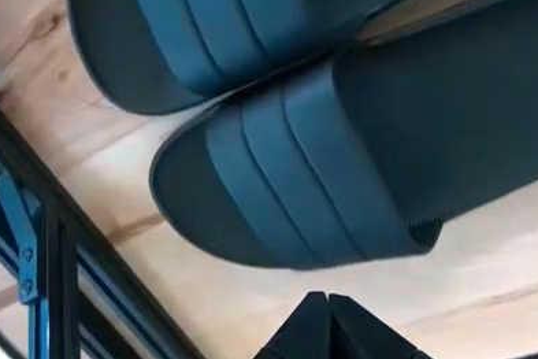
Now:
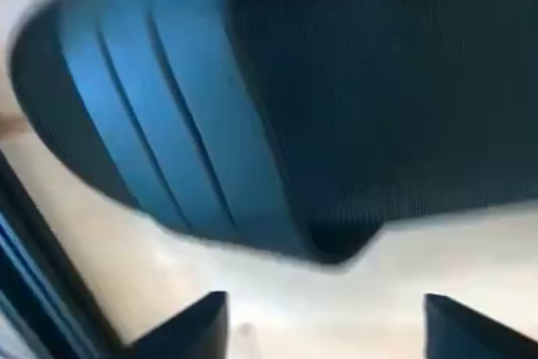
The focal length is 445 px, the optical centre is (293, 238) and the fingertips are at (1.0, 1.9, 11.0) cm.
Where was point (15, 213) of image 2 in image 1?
[140, 300]
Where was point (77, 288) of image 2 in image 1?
[187, 345]
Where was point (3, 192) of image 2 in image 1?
[130, 285]
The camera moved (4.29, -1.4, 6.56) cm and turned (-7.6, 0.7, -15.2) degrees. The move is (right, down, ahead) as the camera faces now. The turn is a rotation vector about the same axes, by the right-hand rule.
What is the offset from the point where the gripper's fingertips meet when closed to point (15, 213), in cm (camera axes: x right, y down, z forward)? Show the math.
In image 1: (140, 300)
Lens distortion: small
Without the rotation = (140, 300) rotated by (7.6, -0.7, 15.2) degrees = (131, 199)
Disparity in x = 131 - 15 = 116 px
Pixels from centre = 131 - 293 = -162 px
Depth = (focal length · move right - pixels from centre · move ahead) / disparity = (445 · 4.29 - (-162) · 6.56) / 116 = (1909.05 - (-1062.72)) / 116 = 2971.77 / 116 = 25.6 cm
Right of the camera ≈ -16.2 cm
Down from the camera ≈ -1.5 cm
Offset = (right, down, depth) - fingertips = (-16.2, -1.5, 25.6) - (1.0, 1.9, 11.0) = (-17.2, -3.4, 14.6) cm
Between the fingers? no
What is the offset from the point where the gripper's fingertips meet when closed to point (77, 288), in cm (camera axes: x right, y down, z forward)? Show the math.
In image 1: (187, 345)
Lens distortion: small
Without the rotation = (187, 345) rotated by (7.6, -0.7, 15.2) degrees = (167, 254)
Disparity in x = 167 - 77 = 90 px
Pixels from centre = 167 - 293 = -126 px
Depth = (focal length · move right - pixels from centre · move ahead) / disparity = (445 · 4.29 - (-126) · 6.56) / 90 = (1909.05 - (-826.56)) / 90 = 2735.61 / 90 = 30.4 cm
Right of the camera = (x - centre x) · depth / focal length = (77 - 293) · 30.4 / 445 = -14.8 cm
Down from the camera = (y - centre y) · depth / focal length = (288 - 238) · 30.4 / 445 = 3.4 cm
Offset = (right, down, depth) - fingertips = (-14.8, 3.4, 30.4) - (1.0, 1.9, 11.0) = (-15.8, 1.5, 19.4) cm
Between the fingers? no
